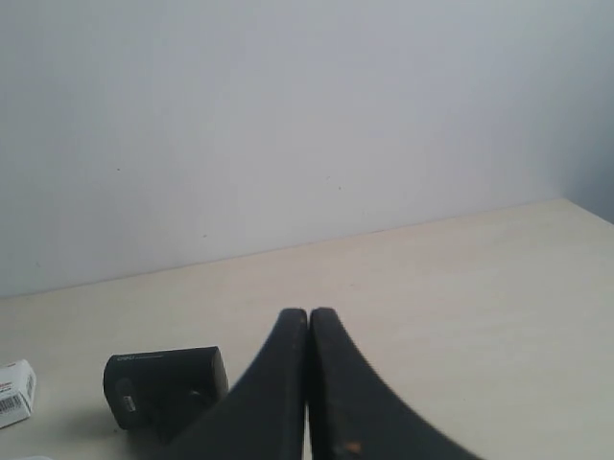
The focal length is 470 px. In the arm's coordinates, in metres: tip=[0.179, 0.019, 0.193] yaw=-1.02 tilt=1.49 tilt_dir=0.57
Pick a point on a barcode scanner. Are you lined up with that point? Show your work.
Barcode scanner: at (160, 390)
Where the gripper would land if it went straight down: below the image
Gap right in the image ≈ -0.155 m
Gap up in the image ≈ 0.197 m
Image right, in the arm's axes = (cos(yaw), sin(yaw)) = (cos(-1.02), sin(-1.02)) = (0.523, -0.852)
Image up, in the arm's axes = (-sin(yaw), cos(yaw)) = (0.852, 0.523)
Move = gap right × image right + gap up × image up = -0.155 × (0.523, -0.852) + 0.197 × (0.852, 0.523) = (0.087, 0.235) m
Goal = tip + move = (0.179, 0.019) + (0.087, 0.235) = (0.266, 0.254) m
Length of the move = √(0.087² + 0.235²) = 0.251 m
Lined up (within 0.02 m)? 0.251 ≥ 0.02, so no
